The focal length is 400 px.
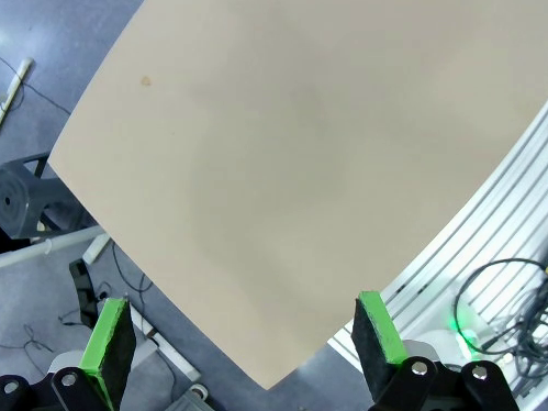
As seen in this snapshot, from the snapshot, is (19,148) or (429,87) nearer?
(429,87)

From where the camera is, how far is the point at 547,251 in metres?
0.610

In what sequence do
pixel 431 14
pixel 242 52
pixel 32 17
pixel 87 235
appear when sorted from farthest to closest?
pixel 32 17 → pixel 87 235 → pixel 242 52 → pixel 431 14

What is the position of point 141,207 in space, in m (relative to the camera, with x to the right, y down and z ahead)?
(-0.224, 0.003, 0.649)

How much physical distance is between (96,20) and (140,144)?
1.399 metres

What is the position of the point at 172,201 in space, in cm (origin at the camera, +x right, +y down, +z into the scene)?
(-16.3, -0.6, 63.1)

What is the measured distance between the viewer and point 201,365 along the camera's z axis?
172.6 cm

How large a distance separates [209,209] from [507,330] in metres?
0.563

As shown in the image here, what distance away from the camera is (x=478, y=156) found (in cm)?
50.2

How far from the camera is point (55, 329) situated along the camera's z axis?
1.953 m

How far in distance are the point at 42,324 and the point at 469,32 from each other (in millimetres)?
2401

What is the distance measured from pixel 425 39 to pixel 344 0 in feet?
0.422

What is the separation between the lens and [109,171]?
65.7cm

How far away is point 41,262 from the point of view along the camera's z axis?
1.907 meters

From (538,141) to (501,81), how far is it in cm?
19.7

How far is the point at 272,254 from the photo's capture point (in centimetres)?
59.9

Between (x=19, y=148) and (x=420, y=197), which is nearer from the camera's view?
(x=420, y=197)

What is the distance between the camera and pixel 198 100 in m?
0.597

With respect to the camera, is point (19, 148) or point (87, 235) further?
point (19, 148)

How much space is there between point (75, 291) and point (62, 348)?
431 mm

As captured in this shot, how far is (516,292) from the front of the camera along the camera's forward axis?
63.2 cm

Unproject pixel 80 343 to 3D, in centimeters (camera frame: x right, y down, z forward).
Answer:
(-104.1, 76.2, 191.1)

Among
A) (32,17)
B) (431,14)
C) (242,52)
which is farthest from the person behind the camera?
(32,17)
